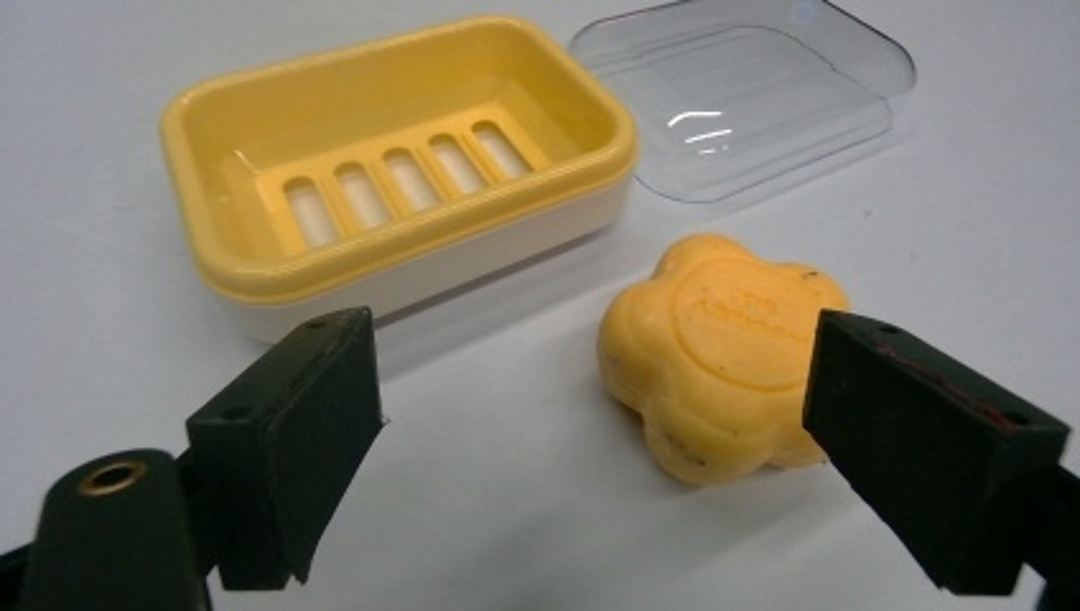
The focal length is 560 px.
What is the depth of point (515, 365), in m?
0.159
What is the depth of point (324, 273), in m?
0.134
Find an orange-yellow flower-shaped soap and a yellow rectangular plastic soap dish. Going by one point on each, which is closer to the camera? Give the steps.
Orange-yellow flower-shaped soap: pixel (706, 329), depth: about 12.6 cm
Yellow rectangular plastic soap dish: pixel (388, 164), depth: about 19.8 cm
Comparison: 12.6 < 19.8
Closer to the camera: orange-yellow flower-shaped soap
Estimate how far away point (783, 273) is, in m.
0.138
